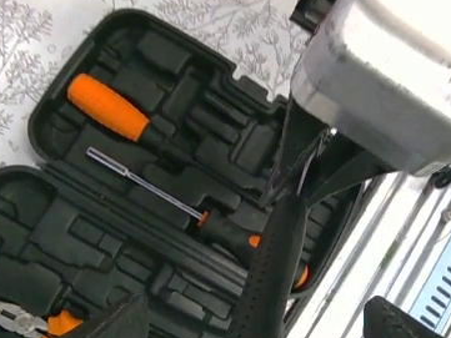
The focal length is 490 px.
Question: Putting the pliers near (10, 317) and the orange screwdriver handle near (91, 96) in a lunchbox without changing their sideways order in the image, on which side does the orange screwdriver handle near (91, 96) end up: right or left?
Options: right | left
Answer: right

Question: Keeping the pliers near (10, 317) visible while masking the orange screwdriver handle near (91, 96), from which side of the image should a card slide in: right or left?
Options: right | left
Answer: right

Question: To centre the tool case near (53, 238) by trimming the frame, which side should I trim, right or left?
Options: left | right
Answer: right

